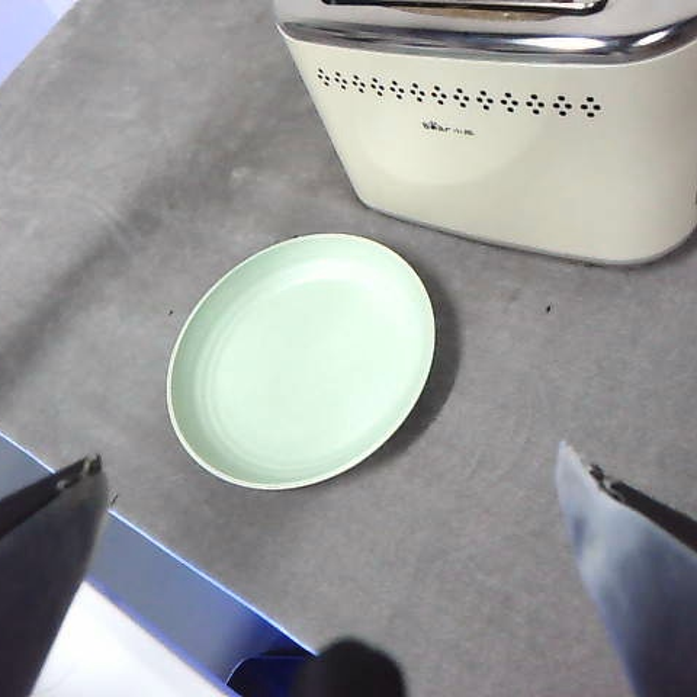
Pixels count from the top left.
1. The plate at 299,366 is the destination. Which way should the toaster be pushed: left or right?
A. right B. left
B
2. which way does the toaster move in the image to get to the plate at 299,366, up or down?
A. down B. up
A
